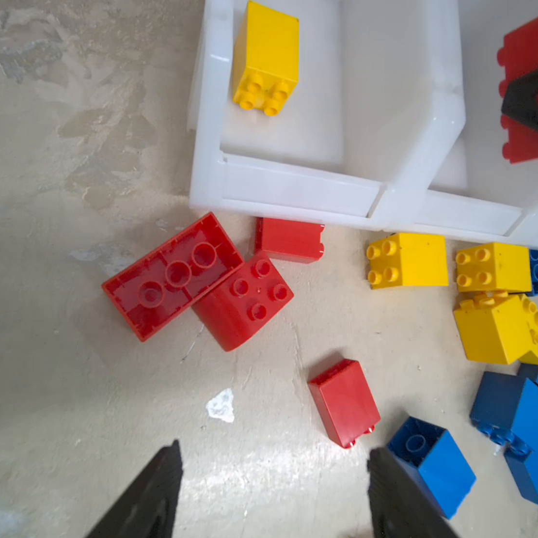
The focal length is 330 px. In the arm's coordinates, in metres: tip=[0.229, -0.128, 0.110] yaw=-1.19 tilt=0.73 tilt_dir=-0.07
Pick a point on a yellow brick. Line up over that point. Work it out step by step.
Yellow brick: at (406, 257)
Where the gripper would land: (218, 409)
Gap right in the image ~ 0.109 m
Gap up in the image ~ 0.084 m
Image right, in the arm's axes = (cos(yaw), sin(yaw)) = (cos(-1.19), sin(-1.19)) = (0.372, -0.928)
Image up, in the arm's axes = (-sin(yaw), cos(yaw)) = (0.928, 0.372)
Move = gap right * image right + gap up * image up = 0.109 * (0.372, -0.928) + 0.084 * (0.928, 0.372) = (0.119, -0.070) m
New position = tip + move = (0.229, -0.128) + (0.119, -0.070) = (0.348, -0.198) m
Length of the move = sqrt(0.119**2 + (-0.070)**2) = 0.138 m
Already lined up (within 0.02 m)? 0.138 >= 0.02, so no
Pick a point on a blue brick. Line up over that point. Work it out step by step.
Blue brick: at (423, 443)
Where the gripper would land: (218, 409)
Gap right in the image ~ 0.125 m
Gap up in the image ~ -0.024 m
Image right, in the arm's axes = (cos(yaw), sin(yaw)) = (cos(-1.19), sin(-1.19)) = (0.372, -0.928)
Image up, in the arm's axes = (-sin(yaw), cos(yaw)) = (0.928, 0.372)
Move = gap right * image right + gap up * image up = 0.125 * (0.372, -0.928) + (-0.024) * (0.928, 0.372) = (0.024, -0.125) m
New position = tip + move = (0.229, -0.128) + (0.024, -0.125) = (0.253, -0.253) m
Length of the move = sqrt(0.024**2 + (-0.125)**2) = 0.127 m
Already lined up (within 0.02 m)? 0.127 >= 0.02, so no
